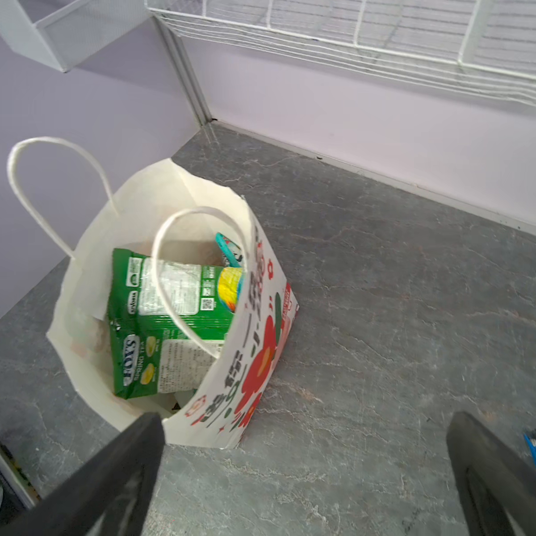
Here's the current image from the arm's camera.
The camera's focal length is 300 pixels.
- Sideways direction to move the gripper away from the green packet at 158,362?
(A) left
(B) right
- B
- On which side of the bag at 164,199 does the gripper appear in the picture, right or left?
(A) right
(B) left
- A
- When the bag at 164,199 is moved to the green packet at 158,362, is the motion up or down in the image?
(A) up
(B) down
- B
